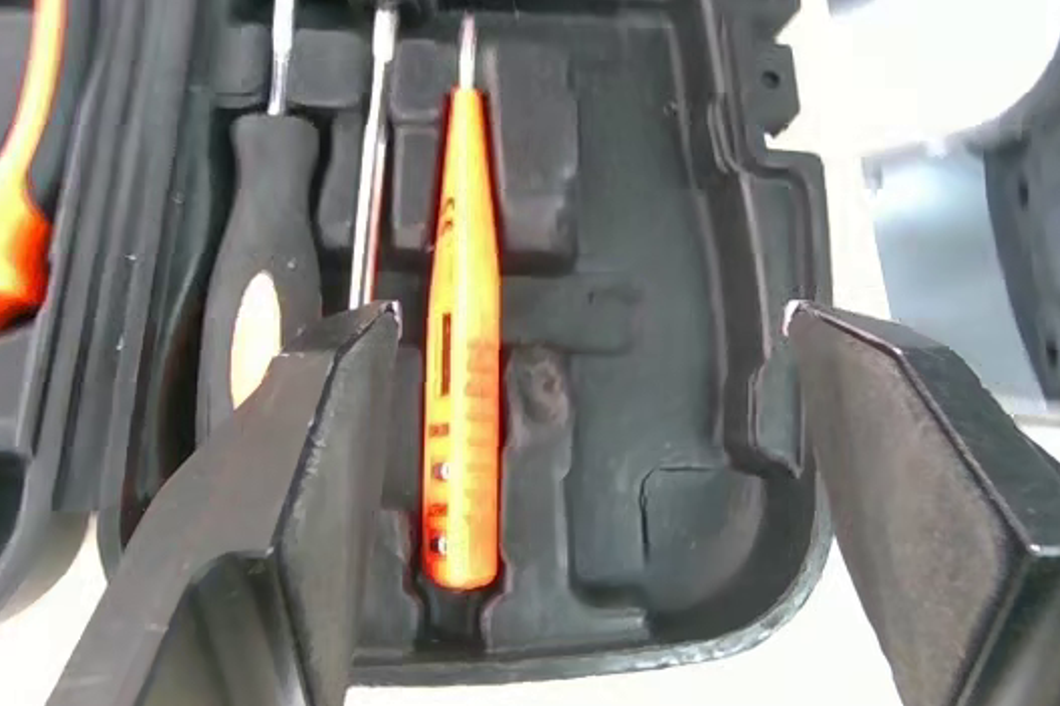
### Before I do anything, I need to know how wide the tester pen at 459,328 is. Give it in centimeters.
It measures about 1.5 centimeters.

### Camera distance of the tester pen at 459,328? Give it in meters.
The depth is 0.159 meters.

